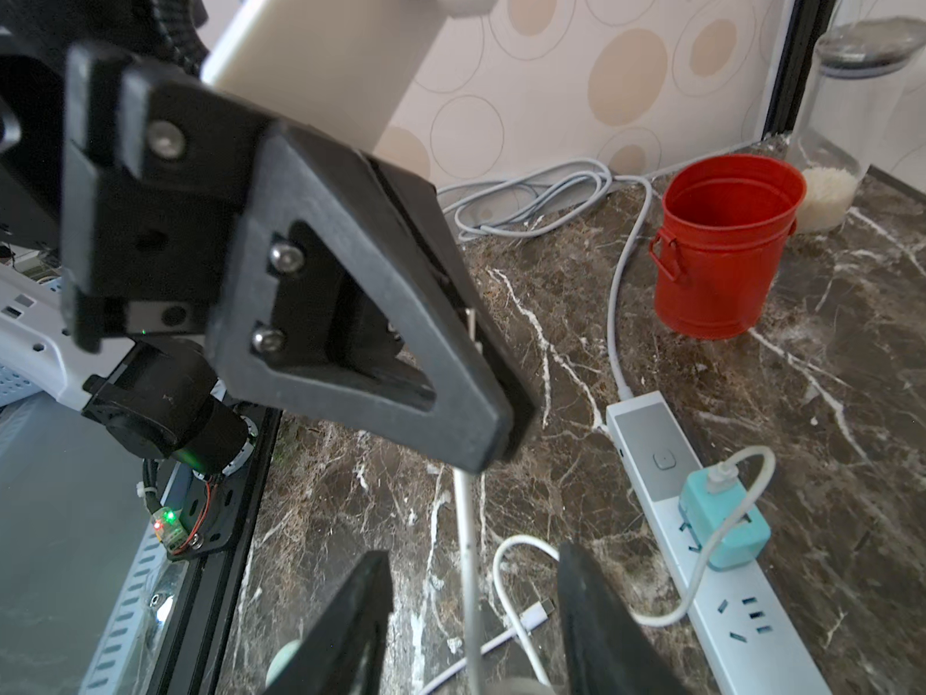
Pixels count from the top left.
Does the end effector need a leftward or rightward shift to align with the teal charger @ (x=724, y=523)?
right

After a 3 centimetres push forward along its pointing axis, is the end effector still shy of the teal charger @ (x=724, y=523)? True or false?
true

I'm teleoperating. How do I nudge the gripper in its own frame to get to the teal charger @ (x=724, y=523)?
right 12.3 centimetres; down 7.1 centimetres; forward 7.4 centimetres

